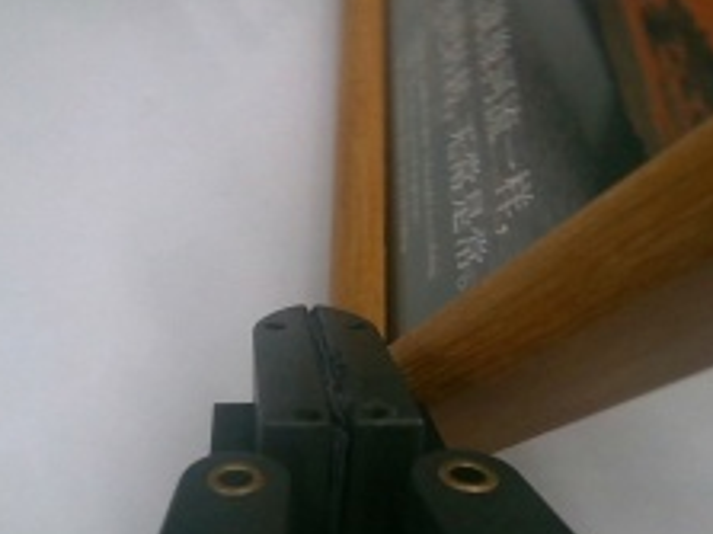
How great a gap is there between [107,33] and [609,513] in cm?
15.3

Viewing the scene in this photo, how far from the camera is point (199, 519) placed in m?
0.060

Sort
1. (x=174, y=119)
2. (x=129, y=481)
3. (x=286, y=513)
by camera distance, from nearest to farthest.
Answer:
(x=286, y=513) < (x=129, y=481) < (x=174, y=119)

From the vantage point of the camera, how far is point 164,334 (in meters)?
0.128

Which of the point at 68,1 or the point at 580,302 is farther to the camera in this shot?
the point at 68,1

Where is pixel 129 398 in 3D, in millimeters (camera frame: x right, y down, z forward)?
(-41, 24, 120)

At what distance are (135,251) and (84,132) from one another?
0.116 ft

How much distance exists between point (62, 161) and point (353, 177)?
0.064 metres

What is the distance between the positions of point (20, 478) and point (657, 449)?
11.1 cm

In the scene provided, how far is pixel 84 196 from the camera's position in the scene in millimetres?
143

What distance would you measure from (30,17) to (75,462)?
0.118 m

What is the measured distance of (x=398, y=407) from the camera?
0.077 m

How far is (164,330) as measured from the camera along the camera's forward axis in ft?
0.422

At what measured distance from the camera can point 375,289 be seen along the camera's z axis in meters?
0.115

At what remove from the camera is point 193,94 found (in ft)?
0.533

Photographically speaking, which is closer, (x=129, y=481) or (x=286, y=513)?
(x=286, y=513)

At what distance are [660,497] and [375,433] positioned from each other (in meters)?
0.074

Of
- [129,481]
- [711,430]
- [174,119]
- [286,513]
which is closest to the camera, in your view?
[286,513]

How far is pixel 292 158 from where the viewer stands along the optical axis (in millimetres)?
156

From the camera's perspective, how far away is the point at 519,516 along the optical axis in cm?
6.5

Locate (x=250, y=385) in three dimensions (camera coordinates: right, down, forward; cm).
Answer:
(-1.9, 2.1, 12.4)

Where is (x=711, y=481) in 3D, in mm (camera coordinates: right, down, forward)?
(61, 37, 128)
